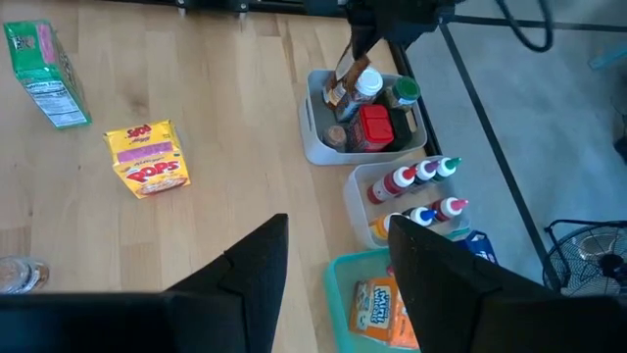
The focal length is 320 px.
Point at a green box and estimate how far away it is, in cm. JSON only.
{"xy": [46, 76], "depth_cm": 34.4}
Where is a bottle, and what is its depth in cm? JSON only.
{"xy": [393, 184], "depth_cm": 47.5}
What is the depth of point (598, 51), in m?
2.58
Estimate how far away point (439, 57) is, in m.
2.01
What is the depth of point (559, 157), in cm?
200.9
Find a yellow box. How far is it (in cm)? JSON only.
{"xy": [144, 146], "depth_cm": 34.0}
